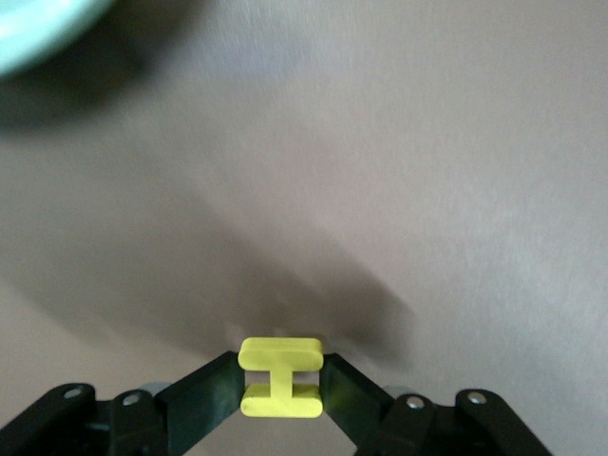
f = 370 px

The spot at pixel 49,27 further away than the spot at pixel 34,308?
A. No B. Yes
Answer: A. No
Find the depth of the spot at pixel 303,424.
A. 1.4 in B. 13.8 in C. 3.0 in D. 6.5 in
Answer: D. 6.5 in
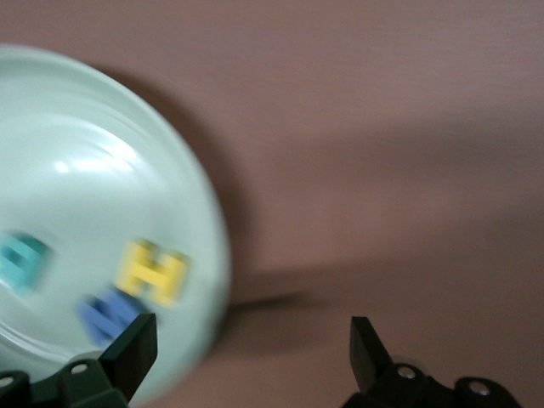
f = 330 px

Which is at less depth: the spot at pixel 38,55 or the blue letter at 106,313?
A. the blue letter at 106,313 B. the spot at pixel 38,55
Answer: B. the spot at pixel 38,55
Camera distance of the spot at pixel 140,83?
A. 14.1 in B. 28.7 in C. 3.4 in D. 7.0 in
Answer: D. 7.0 in
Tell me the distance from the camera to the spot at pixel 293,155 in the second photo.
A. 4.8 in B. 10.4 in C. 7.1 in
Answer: C. 7.1 in
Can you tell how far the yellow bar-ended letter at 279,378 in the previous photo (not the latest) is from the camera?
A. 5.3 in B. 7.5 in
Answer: A. 5.3 in
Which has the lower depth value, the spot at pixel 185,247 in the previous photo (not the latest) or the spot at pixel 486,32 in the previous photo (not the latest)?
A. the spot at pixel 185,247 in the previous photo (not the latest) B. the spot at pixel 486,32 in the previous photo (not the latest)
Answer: B. the spot at pixel 486,32 in the previous photo (not the latest)
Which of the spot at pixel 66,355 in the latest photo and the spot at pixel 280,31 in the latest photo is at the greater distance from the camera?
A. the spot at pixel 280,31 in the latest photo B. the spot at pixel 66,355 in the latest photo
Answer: B. the spot at pixel 66,355 in the latest photo
